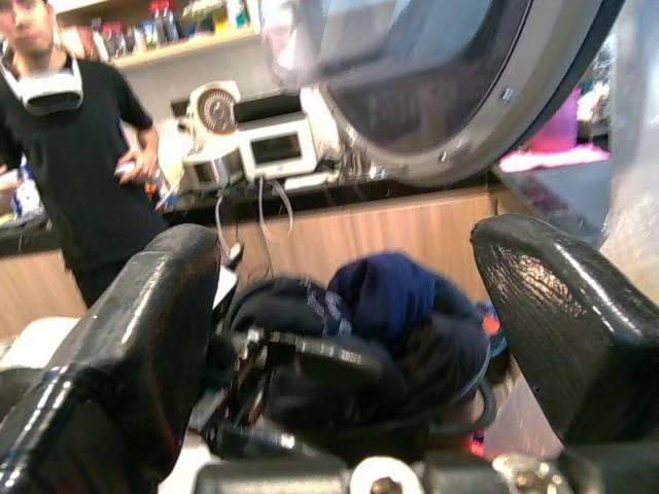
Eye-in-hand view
Pick the farther one: pixel (45, 54) or pixel (490, 239).
pixel (45, 54)
how far is it pixel (393, 316) to pixel (422, 328)
In inches, please. Digits only.
1.2
Let me know whether pixel (393, 316) is farther from the camera than 40 in.
No
Depth order question: does pixel (359, 172) come after pixel (422, 328) going away from the camera?
Yes
is pixel (513, 249) more distant from the lens than pixel (551, 146)
No
If you stretched a string from pixel (45, 54) straight to pixel (359, 172), how long would it be? In inches, please. Digits only.
38.3
